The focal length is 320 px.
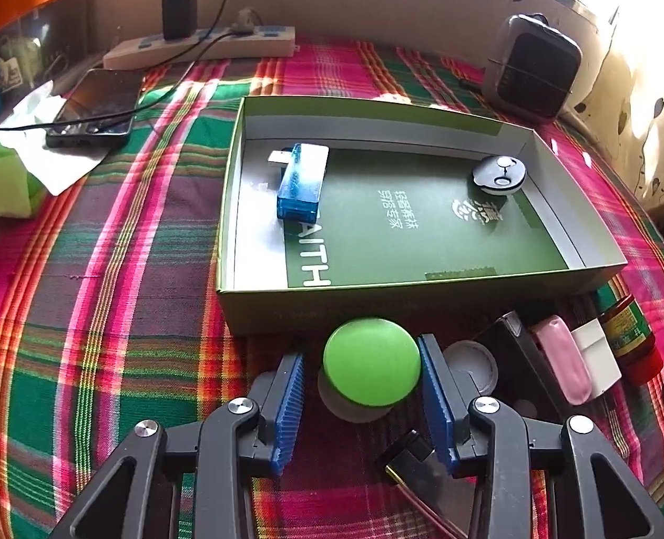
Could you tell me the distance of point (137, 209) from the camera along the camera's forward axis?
16.7 centimetres

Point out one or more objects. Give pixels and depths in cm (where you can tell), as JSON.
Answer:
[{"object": "black block", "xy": [513, 355], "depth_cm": 11.7}, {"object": "pink case", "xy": [566, 365], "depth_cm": 11.8}, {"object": "green box", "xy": [235, 218]}, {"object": "white pot", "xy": [471, 368]}, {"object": "green lid", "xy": [371, 368], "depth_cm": 10.1}]

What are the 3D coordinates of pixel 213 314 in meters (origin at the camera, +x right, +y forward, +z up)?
(-0.053, 0.138, -0.020)

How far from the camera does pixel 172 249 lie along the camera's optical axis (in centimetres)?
15.4

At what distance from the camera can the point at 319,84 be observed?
285mm

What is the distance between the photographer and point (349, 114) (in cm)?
20.5

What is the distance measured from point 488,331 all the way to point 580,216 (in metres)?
0.151

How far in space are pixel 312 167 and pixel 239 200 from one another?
1.77 inches

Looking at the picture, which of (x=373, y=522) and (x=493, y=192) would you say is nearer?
(x=373, y=522)

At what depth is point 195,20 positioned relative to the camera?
30.4 centimetres

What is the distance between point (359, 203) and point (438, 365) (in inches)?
4.57

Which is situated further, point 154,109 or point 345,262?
point 154,109

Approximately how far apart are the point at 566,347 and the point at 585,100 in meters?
0.589

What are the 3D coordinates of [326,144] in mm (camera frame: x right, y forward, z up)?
(-5, 214, 87)

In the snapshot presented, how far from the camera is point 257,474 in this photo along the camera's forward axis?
0.069 meters

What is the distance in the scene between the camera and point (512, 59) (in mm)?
273

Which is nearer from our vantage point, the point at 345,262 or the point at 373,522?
the point at 373,522

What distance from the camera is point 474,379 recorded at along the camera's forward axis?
4.55 inches
